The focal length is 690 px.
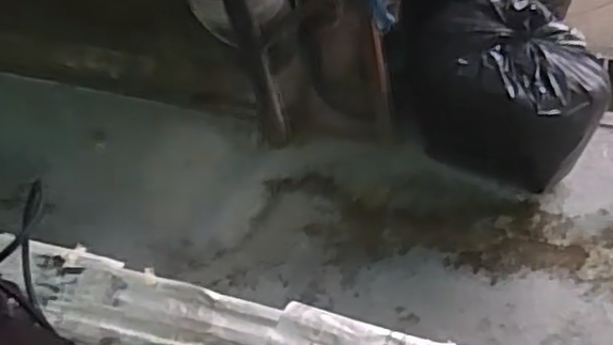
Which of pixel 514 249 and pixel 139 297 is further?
pixel 514 249

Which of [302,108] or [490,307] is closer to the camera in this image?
[490,307]

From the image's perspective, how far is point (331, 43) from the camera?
91.77 inches

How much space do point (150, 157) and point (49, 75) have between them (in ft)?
1.546

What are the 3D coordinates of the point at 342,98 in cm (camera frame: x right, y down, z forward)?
(11.6, -22.6, 218.4)

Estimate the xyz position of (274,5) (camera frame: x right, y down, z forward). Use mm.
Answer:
(-83, -480, 2100)

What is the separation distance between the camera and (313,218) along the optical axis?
84.05 inches

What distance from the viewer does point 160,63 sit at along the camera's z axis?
2.480 m

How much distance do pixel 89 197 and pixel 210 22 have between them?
2.277 ft

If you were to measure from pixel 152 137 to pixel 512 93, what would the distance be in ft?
4.074

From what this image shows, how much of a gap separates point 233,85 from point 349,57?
39.3 centimetres

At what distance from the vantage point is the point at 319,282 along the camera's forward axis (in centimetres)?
202.5

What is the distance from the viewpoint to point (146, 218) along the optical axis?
227.8cm

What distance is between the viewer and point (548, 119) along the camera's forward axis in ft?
5.526

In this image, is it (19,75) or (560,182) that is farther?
(19,75)

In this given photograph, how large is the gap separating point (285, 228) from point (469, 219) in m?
0.559

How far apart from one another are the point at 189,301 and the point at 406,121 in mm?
959

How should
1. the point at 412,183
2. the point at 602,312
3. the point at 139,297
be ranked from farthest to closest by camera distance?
1. the point at 412,183
2. the point at 602,312
3. the point at 139,297

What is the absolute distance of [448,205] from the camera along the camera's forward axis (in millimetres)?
2028

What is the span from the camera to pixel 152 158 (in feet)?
7.758

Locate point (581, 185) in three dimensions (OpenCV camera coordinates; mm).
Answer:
(820, 35, 1979)

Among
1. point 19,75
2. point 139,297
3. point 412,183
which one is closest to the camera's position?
point 139,297

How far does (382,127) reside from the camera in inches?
82.68
